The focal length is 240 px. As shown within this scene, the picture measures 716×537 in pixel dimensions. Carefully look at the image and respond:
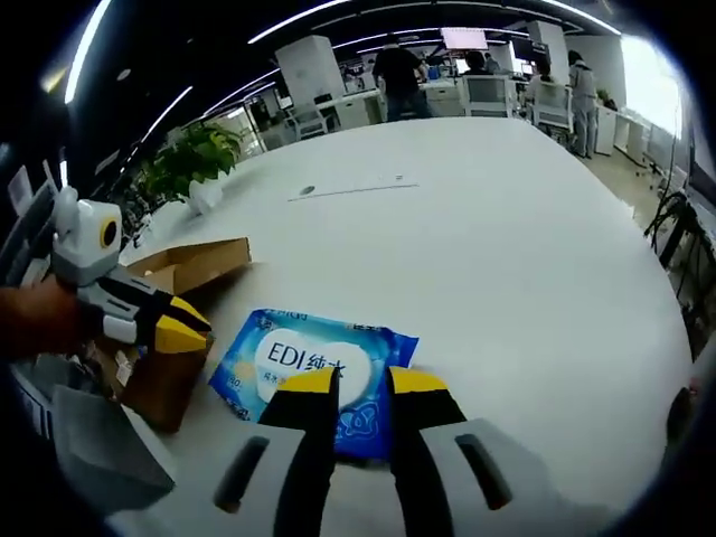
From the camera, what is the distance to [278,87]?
13.726 ft

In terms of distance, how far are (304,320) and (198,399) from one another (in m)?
0.187

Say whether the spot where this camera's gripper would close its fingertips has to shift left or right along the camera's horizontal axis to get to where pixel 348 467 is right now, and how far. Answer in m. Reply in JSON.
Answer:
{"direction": "left", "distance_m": 0.020}

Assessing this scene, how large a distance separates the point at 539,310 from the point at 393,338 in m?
0.156

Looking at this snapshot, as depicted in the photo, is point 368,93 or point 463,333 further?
point 368,93

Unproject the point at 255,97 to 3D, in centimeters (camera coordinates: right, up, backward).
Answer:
(-253.6, 410.3, -431.8)

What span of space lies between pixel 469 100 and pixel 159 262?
8.300 ft

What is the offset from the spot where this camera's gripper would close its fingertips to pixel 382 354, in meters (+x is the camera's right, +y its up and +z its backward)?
(0.006, -0.013, -0.043)

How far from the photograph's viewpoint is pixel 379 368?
16.4 cm

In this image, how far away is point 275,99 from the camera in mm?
4369

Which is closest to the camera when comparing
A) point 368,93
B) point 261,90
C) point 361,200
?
point 361,200

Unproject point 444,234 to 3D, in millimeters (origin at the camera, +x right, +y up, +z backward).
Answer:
(114, 40, -296)

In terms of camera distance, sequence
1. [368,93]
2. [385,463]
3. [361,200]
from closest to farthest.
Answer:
[385,463], [361,200], [368,93]

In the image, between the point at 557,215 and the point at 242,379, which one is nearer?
the point at 242,379

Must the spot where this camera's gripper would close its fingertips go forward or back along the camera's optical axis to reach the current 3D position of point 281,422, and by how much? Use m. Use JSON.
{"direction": "back", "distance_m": 0.069}

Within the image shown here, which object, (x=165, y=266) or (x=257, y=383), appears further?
(x=165, y=266)

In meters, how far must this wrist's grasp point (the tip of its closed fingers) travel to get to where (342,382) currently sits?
0.054

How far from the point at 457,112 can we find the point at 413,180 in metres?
2.662

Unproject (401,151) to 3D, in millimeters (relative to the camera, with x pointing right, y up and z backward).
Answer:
(109, 293, -555)

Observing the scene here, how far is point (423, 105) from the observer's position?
2194 mm

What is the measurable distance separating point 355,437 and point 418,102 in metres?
2.913

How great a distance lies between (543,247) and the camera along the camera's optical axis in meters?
0.231

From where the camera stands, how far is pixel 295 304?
0.911ft

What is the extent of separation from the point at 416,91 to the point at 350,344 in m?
2.826

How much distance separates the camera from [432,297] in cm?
23.5

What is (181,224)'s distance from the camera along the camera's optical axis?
0.718m

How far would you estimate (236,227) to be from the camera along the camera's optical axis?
0.499 metres
